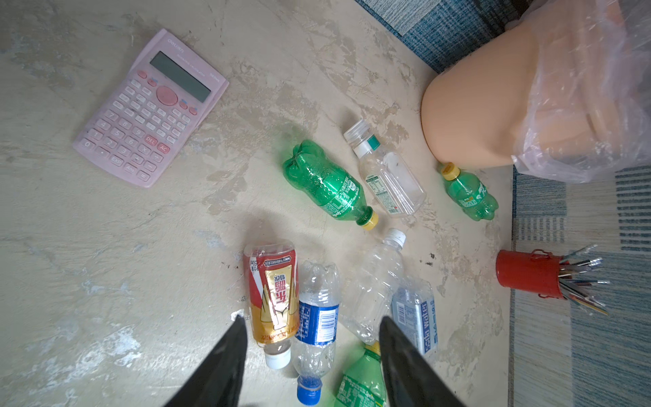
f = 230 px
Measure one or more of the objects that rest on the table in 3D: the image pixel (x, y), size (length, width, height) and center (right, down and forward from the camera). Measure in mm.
pink calculator: [168, 90]; [151, 82, 18]; [-183, -94, 238] mm
green plastic bottle: [309, 170]; [156, 51, 62]; [7, -11, 325] mm

